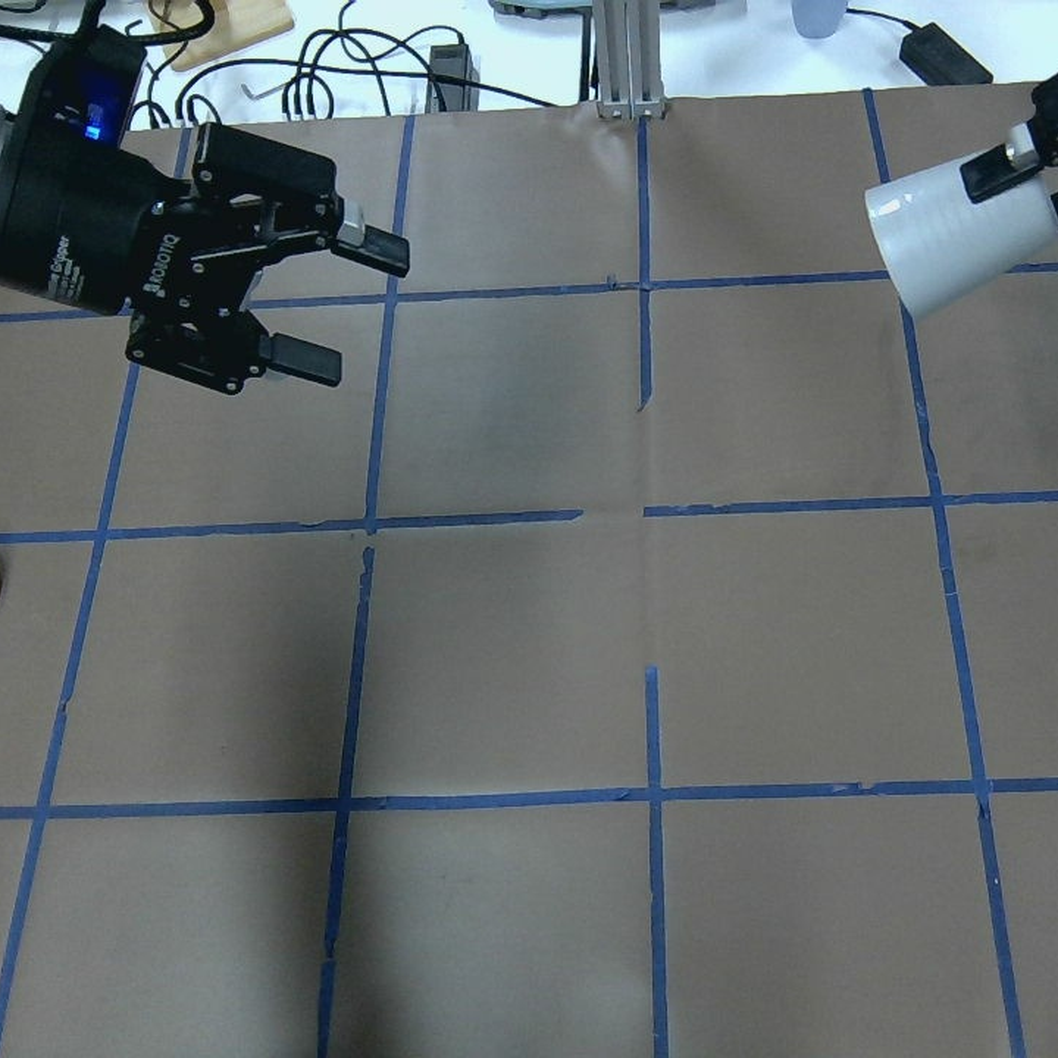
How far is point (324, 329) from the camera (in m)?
0.98
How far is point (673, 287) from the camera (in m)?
0.98
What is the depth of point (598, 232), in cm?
100.8
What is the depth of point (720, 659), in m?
0.83
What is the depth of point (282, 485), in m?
0.91
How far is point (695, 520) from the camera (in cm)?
87.5
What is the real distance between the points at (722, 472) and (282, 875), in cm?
47.9
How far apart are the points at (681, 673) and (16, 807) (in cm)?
53.2
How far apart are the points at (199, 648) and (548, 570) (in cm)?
29.8
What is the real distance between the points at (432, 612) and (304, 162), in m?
0.46
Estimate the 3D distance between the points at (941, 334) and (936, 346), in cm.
1.4
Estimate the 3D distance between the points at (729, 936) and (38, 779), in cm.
55.5
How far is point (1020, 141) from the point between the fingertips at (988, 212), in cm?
5.3
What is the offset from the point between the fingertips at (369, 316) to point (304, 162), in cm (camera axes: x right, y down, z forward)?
-1.0, -5.3, -7.6
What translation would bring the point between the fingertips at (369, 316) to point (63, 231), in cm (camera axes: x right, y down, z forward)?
-10.2, -1.4, -10.4
